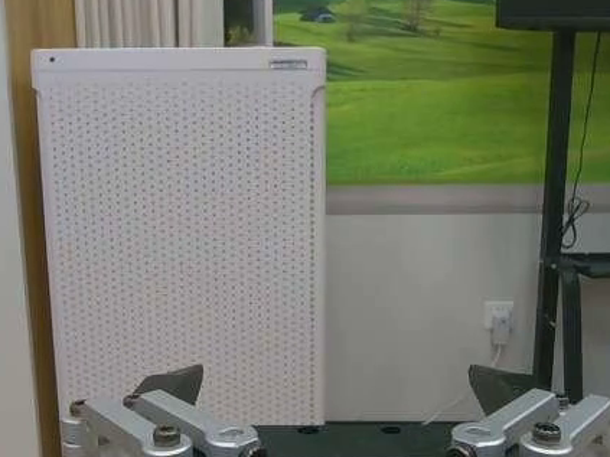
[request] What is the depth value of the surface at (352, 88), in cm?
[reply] 158.1
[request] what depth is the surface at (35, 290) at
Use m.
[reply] 1.185
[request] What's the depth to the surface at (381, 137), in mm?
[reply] 1596
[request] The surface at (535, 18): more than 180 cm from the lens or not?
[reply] No.
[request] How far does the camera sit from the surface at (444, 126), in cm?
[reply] 158.7
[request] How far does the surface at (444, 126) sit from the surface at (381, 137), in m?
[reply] 0.179
